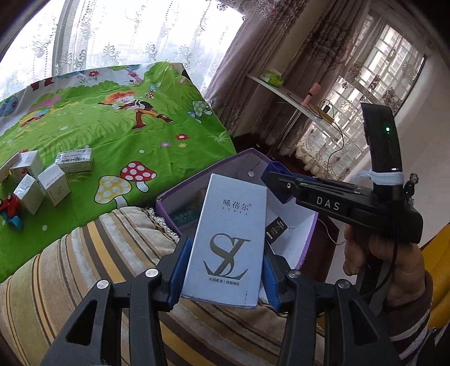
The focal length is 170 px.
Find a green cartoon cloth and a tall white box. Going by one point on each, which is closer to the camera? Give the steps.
Green cartoon cloth: at (150, 130), depth ≈ 35.6 cm
Tall white box: at (225, 261), depth ≈ 8.9 cm
Compare the depths: 8.9 < 35.6
Answer: tall white box
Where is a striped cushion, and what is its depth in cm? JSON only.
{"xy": [125, 241], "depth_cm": 14.6}
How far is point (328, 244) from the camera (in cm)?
120.8
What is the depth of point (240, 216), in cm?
10.4
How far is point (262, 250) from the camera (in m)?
0.096
